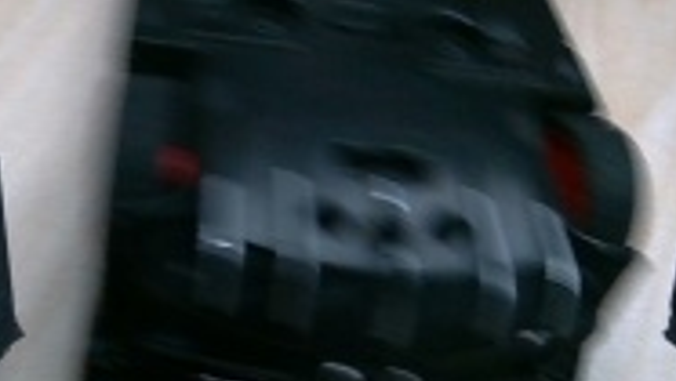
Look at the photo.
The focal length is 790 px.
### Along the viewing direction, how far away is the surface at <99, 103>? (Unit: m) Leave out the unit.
0.143

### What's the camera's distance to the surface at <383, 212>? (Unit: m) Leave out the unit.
0.077

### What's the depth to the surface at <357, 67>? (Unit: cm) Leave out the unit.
8.9

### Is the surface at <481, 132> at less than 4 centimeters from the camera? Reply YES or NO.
NO.

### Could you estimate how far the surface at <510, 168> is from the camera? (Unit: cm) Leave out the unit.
8.3

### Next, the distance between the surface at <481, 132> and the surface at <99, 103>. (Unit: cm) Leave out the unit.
8.3

